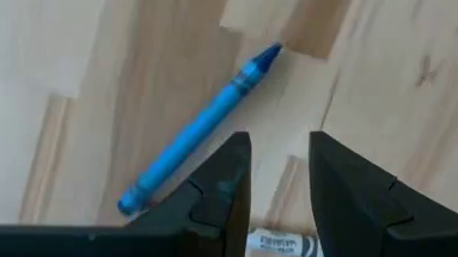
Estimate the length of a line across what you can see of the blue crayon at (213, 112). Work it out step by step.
Physical size ≈ 9.2 cm
Edge pixels: (122, 212), (278, 43)
Apparent size = √((278 − 122)² + (212 − 43)²) = 230 px
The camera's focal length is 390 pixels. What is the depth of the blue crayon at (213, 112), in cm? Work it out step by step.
Distance = focal length × physical size ÷ apparent size = 390 × 9.2 ÷ 230 = 15.6 cm
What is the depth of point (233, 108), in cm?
14.9
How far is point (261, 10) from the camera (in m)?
0.146
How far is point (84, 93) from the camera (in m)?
0.154
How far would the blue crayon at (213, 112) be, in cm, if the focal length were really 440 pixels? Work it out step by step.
Distance = focal length × physical size ÷ apparent size = 440 × 9.2 ÷ 230 = 17.6 cm
